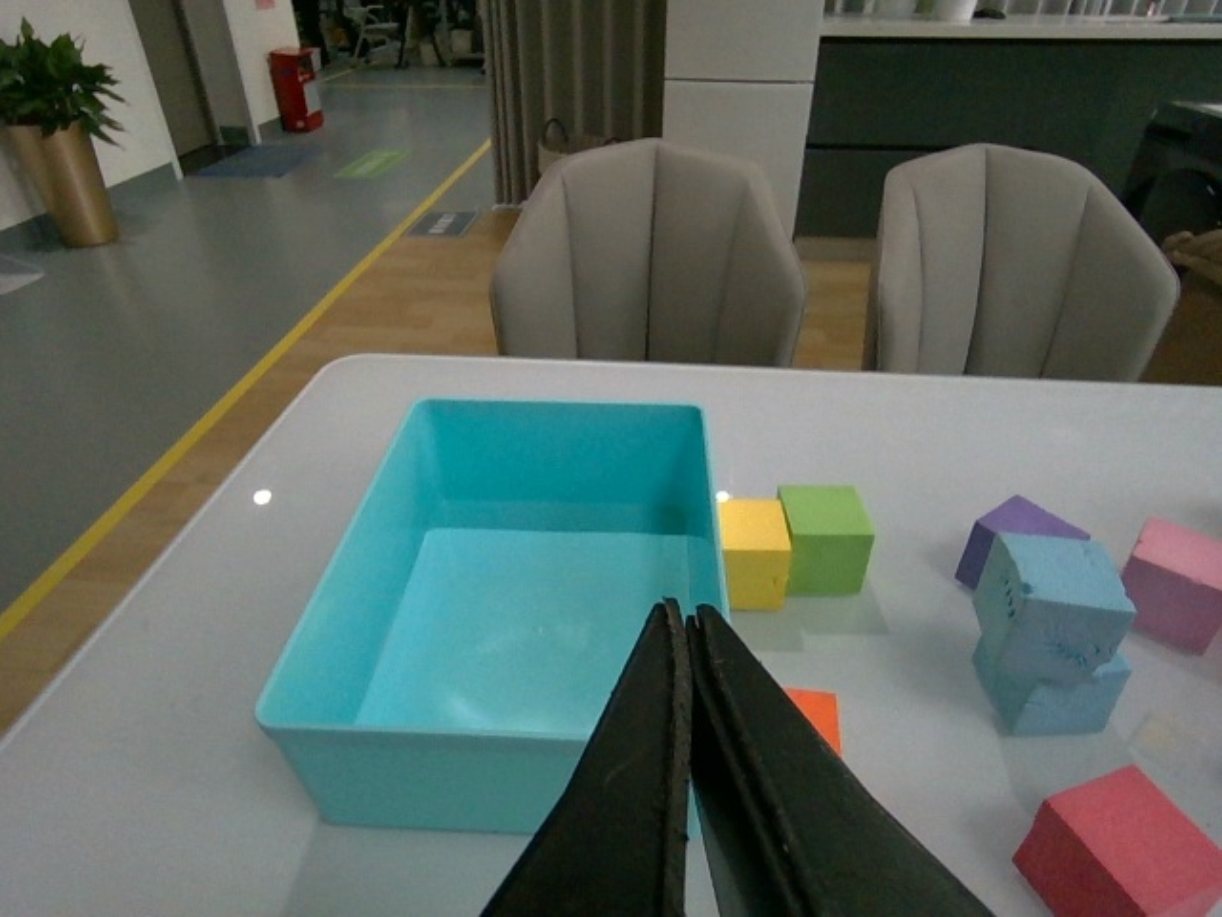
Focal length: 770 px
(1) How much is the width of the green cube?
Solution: 5.9 centimetres
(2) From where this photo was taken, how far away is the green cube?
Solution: 55.2 centimetres
